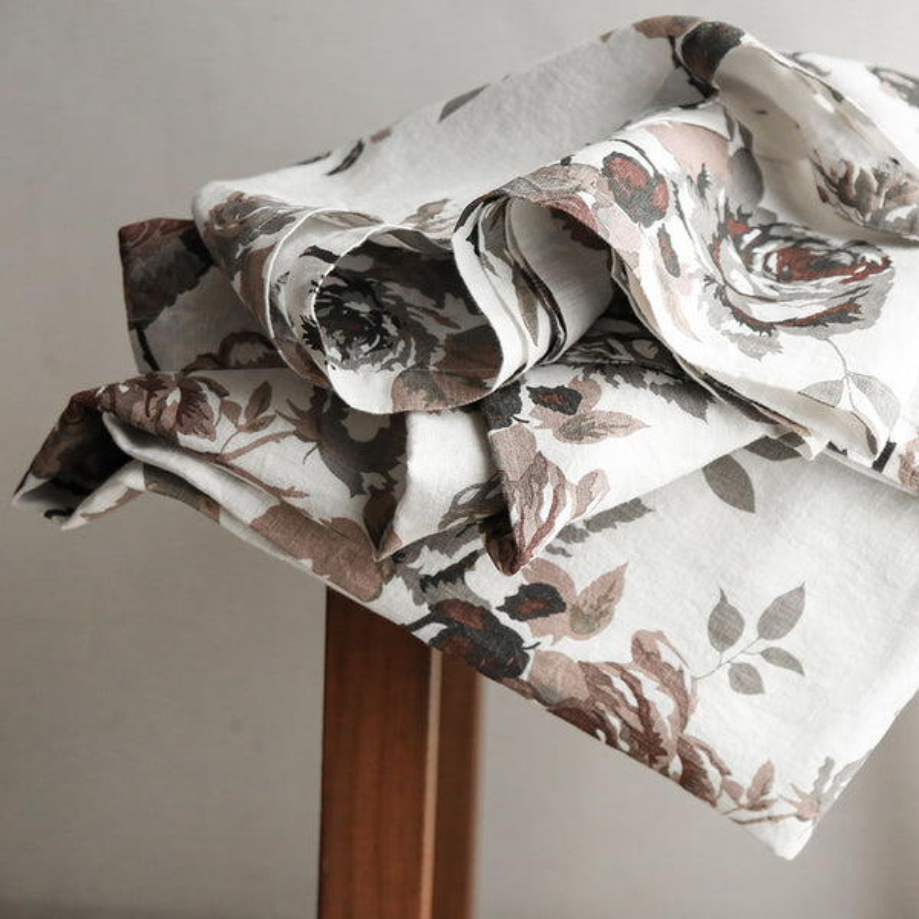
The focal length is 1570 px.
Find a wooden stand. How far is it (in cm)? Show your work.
Pixel: (395, 772)
Endpoints: (380, 616), (405, 916)
Apparent span = √((405 - 380)² + (916 - 616)²) = 301 px
True span ≈ 11.5 cm
Depth = focal length × true span / apparent span = 1570 × 11.5 / 301 = 60.0 cm
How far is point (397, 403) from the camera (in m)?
0.527
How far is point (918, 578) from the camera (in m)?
0.559
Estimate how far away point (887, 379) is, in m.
0.536
